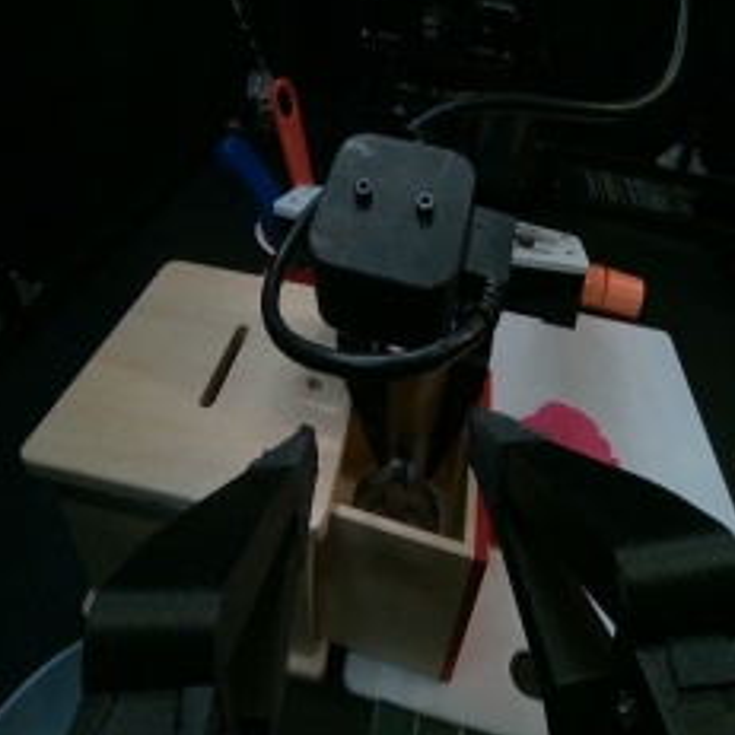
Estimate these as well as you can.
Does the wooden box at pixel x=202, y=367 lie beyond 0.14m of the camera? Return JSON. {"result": true}
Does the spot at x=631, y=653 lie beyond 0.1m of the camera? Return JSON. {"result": false}
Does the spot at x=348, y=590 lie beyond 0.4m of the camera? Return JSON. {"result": false}
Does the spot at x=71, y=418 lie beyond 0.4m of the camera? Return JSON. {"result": false}
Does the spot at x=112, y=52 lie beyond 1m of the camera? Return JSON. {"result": false}
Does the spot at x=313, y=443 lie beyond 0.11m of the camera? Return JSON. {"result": true}
